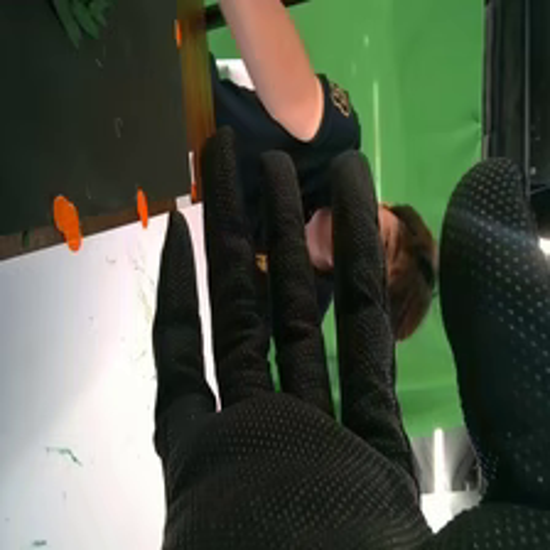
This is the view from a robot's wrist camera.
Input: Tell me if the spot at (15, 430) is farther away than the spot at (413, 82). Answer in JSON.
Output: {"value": false}
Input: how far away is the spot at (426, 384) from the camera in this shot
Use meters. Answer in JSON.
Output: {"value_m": 1.44}
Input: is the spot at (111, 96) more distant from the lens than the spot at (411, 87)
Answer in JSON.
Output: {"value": false}
